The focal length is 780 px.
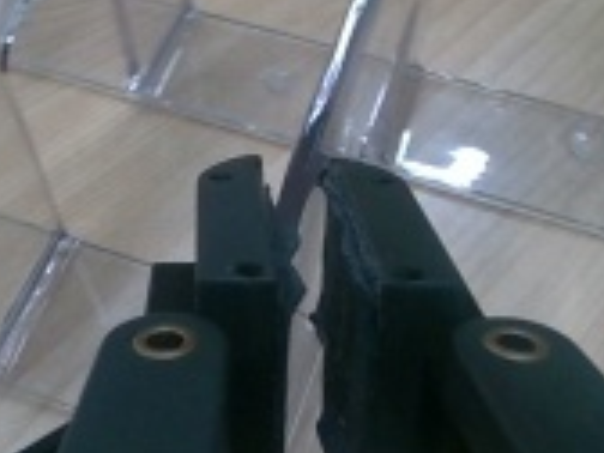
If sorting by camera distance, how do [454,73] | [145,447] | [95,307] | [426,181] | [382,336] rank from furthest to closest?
[454,73]
[426,181]
[95,307]
[382,336]
[145,447]

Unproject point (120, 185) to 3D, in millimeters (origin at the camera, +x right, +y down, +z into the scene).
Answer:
(-56, -13, 237)

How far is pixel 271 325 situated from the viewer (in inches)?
3.35

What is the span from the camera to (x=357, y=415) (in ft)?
0.291

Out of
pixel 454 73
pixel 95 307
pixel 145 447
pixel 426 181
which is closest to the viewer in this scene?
pixel 145 447

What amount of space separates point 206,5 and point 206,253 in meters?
0.204

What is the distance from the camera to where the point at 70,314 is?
0.215m

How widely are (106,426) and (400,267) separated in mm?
38

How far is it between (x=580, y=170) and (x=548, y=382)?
187 millimetres

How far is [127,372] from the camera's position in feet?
0.237

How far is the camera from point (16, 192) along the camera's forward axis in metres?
0.234

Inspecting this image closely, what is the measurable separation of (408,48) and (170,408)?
0.724 ft

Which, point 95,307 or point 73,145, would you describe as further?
point 73,145

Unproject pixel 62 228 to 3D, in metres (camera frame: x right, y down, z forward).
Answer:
(-0.072, 0.001, 0.229)

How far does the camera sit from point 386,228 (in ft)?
0.320

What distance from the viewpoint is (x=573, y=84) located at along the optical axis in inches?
10.38

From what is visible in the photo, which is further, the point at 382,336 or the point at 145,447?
the point at 382,336

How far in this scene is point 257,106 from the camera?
9.99 inches

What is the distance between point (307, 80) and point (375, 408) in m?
0.187

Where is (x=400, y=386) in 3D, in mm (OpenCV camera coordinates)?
(11, 18, 86)

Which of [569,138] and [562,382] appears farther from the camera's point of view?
[569,138]

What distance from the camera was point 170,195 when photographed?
0.236m

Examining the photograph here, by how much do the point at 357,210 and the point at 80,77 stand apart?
18.2cm
